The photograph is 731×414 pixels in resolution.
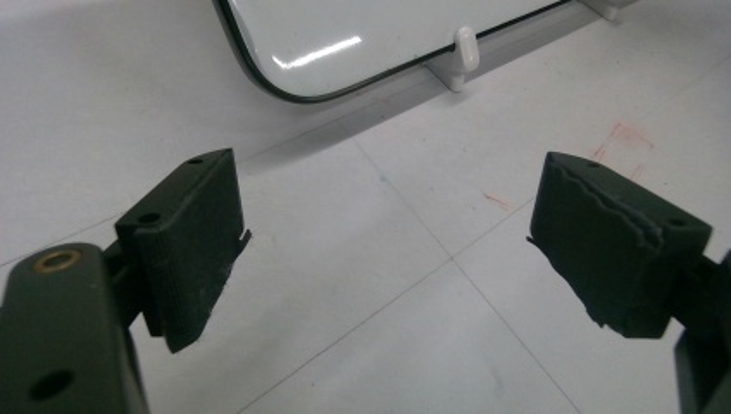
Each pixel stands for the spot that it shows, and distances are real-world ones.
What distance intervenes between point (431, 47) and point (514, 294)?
128mm

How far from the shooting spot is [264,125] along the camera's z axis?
0.190 m

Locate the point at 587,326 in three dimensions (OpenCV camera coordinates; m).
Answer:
(0.096, 0.052, 0.162)

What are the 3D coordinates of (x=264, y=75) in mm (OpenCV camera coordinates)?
(-41, -54, 152)

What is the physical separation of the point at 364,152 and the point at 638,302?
0.453ft

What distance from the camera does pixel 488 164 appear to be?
0.653ft

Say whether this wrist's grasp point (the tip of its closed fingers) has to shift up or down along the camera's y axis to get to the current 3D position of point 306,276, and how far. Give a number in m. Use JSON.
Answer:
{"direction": "down", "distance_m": 0.033}

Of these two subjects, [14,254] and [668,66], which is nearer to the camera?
[14,254]

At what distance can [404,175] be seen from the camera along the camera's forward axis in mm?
187

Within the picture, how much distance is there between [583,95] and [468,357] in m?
0.190

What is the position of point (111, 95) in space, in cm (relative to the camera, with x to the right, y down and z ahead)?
(-12.6, -5.6, 18.4)

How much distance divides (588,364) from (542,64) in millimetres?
189

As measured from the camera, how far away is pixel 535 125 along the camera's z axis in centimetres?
22.0

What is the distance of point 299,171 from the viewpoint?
179 mm

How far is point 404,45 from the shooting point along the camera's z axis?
18.4 centimetres

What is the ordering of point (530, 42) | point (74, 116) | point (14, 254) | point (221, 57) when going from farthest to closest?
1. point (530, 42)
2. point (221, 57)
3. point (74, 116)
4. point (14, 254)

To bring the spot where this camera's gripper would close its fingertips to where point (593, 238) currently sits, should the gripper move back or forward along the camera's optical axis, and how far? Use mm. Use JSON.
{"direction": "back", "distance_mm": 28}

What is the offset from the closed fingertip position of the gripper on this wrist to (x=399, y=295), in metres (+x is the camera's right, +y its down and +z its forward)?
(0.009, 0.042, 0.049)

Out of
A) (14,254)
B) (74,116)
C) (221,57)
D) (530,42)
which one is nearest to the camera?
(14,254)

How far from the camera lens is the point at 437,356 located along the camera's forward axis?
146mm

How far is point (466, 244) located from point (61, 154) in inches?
7.34

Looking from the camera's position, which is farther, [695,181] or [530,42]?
[530,42]

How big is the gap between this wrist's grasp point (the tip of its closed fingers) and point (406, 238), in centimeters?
6.7

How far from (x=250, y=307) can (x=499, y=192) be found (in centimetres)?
13.0

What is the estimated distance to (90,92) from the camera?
7.23 inches

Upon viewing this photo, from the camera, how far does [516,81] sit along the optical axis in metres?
0.237
